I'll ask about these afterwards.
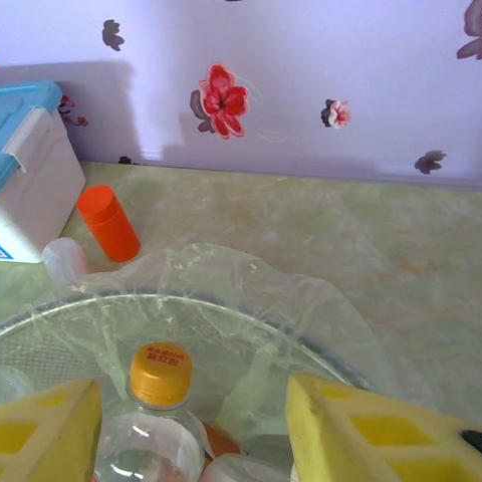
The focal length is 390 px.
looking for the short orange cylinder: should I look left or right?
Left
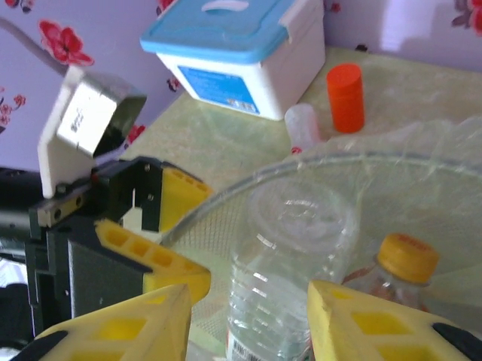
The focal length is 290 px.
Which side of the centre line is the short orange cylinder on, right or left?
Right
